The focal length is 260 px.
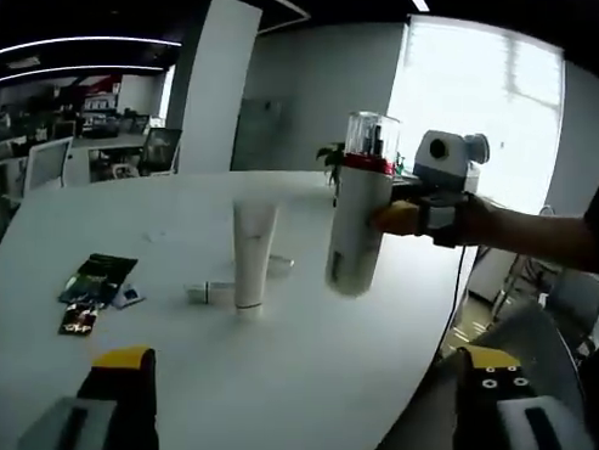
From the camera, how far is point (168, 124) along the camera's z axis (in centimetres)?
272.5

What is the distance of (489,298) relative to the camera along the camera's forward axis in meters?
1.89

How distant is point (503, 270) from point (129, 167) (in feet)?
11.65

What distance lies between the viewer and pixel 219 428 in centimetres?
19.5

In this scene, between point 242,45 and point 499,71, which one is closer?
point 499,71

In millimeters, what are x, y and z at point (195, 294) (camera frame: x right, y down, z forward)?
(-167, 110, 374)

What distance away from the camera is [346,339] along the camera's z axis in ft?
1.19

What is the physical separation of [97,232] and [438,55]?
298.0 centimetres

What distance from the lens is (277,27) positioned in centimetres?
309.6

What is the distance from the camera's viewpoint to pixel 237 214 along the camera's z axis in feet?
0.97

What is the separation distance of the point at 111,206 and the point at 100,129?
271.9 centimetres

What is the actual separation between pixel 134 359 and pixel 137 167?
2.40m

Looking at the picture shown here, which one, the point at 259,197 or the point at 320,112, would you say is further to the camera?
the point at 320,112

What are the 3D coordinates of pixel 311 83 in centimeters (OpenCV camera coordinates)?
(14.1, -182.1, 293.6)

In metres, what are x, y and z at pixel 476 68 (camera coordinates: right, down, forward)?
(1.694, -1.548, 1.689)

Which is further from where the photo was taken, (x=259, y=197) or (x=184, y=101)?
(x=184, y=101)

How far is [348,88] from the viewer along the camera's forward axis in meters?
2.63

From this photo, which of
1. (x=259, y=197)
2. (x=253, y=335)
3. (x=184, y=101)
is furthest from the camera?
(x=184, y=101)

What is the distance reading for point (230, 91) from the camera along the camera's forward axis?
2698 mm

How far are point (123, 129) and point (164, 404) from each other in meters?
3.70

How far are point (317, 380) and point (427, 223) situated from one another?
0.759 ft

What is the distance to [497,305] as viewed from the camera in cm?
162.0

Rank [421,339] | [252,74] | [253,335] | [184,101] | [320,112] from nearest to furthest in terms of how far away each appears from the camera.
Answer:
[253,335] < [421,339] < [184,101] < [320,112] < [252,74]
